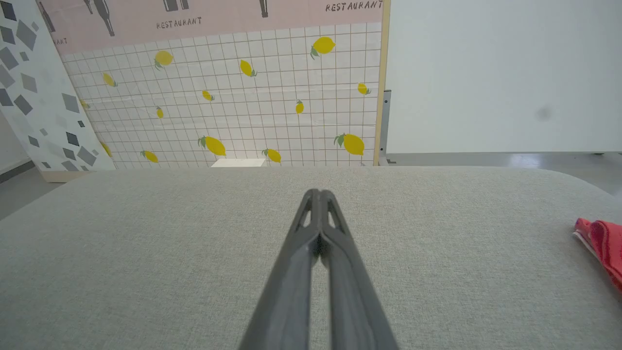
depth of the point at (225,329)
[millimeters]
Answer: 208
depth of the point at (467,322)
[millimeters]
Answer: 197
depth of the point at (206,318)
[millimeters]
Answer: 217
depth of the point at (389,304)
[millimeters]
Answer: 215
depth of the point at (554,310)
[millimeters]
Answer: 198
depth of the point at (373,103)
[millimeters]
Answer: 866
